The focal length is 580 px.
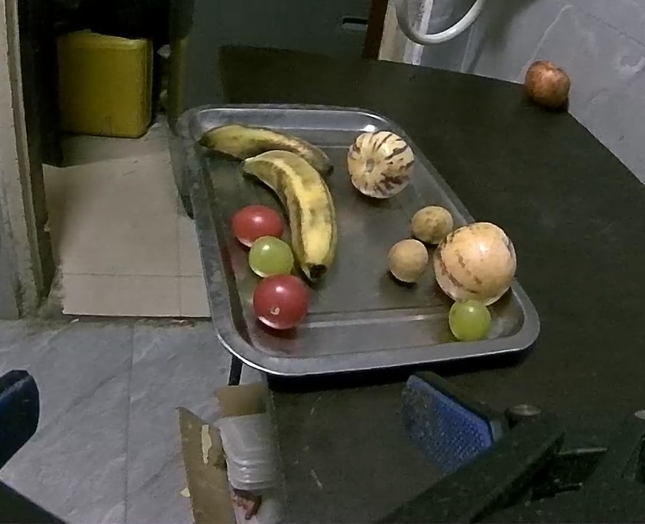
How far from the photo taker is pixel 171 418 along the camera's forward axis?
1095mm

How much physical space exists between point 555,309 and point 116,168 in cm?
159.9

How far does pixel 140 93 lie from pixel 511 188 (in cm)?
155.5

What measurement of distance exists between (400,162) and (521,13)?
1.930 ft

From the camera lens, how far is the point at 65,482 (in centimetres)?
92.0

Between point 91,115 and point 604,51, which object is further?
point 91,115

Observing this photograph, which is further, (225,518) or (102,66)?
(102,66)

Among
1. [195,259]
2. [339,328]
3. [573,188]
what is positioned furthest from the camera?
[195,259]

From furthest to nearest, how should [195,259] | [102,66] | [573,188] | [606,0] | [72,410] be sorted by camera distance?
[102,66] > [195,259] > [72,410] > [606,0] > [573,188]

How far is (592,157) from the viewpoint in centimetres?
62.8

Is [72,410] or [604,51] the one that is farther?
[72,410]

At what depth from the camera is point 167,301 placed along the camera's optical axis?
4.361ft

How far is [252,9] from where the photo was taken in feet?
4.093

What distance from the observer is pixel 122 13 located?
1.639m

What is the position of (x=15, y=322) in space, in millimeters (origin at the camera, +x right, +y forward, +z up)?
(-705, 1176, -149)

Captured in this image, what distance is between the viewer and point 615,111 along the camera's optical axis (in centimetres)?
64.8

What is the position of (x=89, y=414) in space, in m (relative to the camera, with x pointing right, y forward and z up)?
(-0.460, 1.052, -0.314)

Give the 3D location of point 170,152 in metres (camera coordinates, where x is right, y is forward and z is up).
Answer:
(-0.505, 1.837, 0.368)

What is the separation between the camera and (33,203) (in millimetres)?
1079

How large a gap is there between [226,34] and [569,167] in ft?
3.145

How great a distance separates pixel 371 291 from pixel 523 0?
2.279 feet

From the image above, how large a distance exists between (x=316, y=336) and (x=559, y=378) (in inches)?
6.21

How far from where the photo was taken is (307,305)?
12.24 inches
